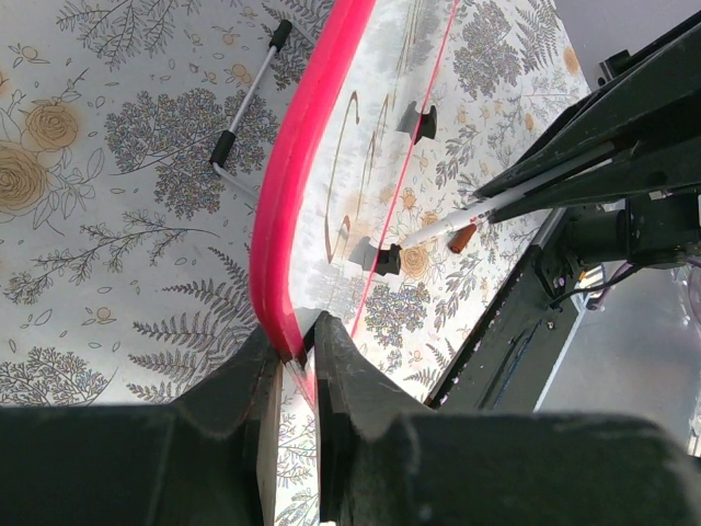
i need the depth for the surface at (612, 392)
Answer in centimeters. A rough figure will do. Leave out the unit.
68
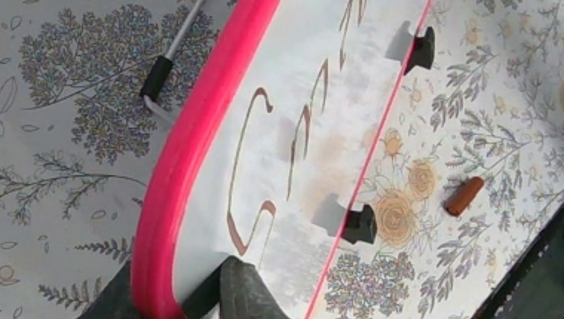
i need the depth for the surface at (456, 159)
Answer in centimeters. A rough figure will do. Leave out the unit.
52
